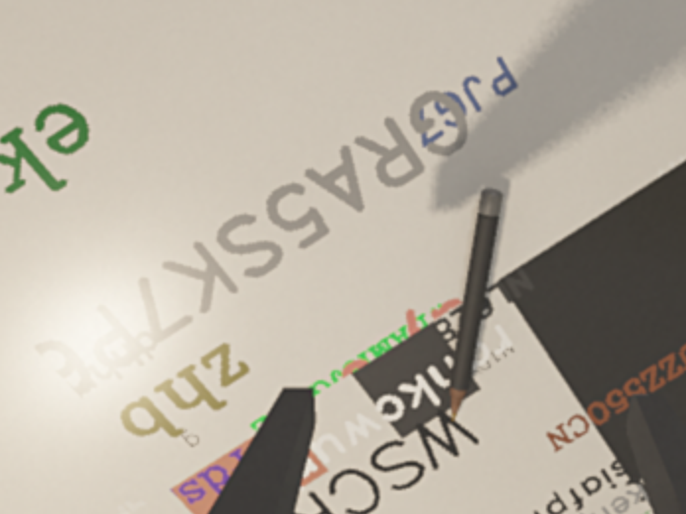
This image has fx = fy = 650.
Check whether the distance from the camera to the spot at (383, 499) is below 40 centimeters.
Yes.
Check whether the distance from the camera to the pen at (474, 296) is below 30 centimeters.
Yes.
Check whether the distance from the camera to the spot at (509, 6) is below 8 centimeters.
No.
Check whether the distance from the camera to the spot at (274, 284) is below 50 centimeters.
Yes.
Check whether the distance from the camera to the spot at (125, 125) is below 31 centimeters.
Yes.
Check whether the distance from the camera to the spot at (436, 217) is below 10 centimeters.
No.
